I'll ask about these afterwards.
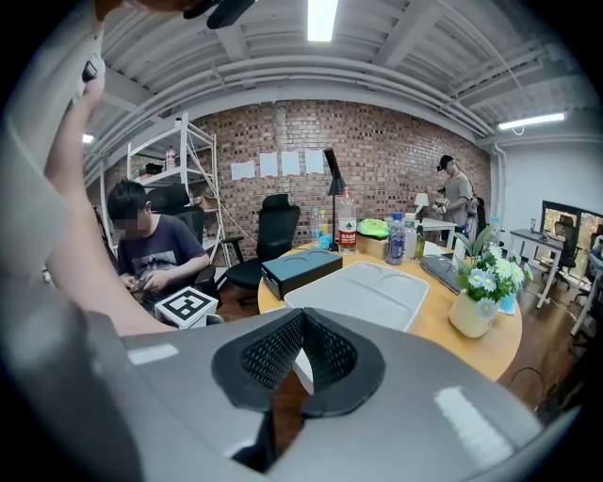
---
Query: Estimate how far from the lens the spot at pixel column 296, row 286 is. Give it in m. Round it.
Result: 0.4
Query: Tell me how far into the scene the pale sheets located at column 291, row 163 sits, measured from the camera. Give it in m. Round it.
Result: 1.5
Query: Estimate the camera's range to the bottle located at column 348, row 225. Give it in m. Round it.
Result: 0.6
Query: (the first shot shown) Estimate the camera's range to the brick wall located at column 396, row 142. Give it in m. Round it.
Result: 1.5
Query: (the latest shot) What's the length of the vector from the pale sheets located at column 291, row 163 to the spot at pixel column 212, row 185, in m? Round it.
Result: 1.0
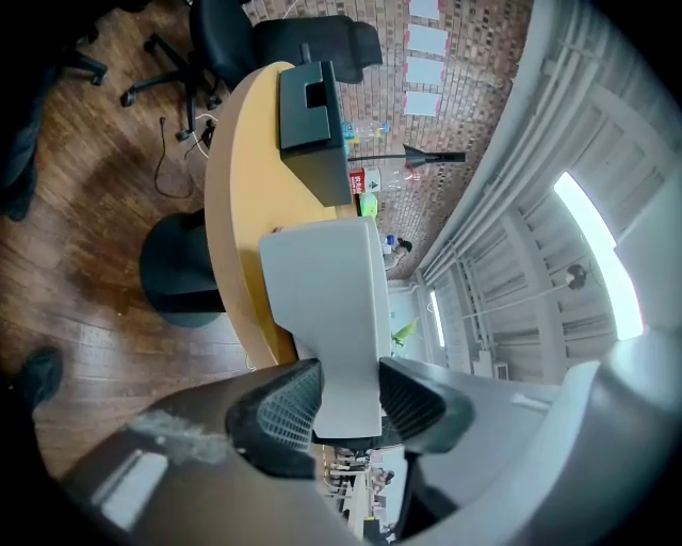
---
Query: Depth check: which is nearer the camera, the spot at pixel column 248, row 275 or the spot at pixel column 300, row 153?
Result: spot at pixel column 248, row 275
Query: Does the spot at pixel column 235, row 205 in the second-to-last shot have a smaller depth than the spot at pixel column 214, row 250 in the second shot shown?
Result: Nope.
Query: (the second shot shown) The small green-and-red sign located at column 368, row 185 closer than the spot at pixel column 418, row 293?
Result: Yep.
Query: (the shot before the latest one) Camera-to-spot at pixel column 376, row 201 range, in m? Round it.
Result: 1.7
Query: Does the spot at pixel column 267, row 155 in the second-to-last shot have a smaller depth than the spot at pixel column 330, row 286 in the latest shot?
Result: Nope.
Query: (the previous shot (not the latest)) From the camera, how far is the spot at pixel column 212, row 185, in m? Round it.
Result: 1.4
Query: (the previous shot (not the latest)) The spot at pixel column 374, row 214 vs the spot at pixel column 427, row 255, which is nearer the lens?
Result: spot at pixel column 427, row 255
